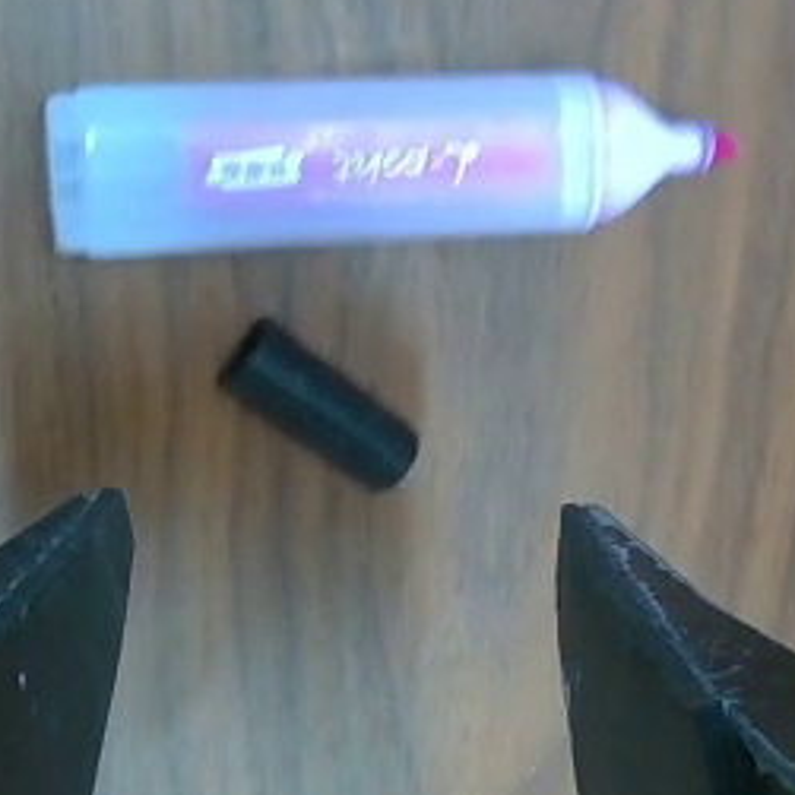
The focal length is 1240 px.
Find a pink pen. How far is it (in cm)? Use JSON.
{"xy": [169, 169], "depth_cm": 16.6}
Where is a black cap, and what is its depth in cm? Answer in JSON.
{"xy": [273, 375], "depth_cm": 18.2}
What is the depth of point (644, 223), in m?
0.200
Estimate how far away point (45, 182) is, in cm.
17.5
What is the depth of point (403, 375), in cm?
19.3
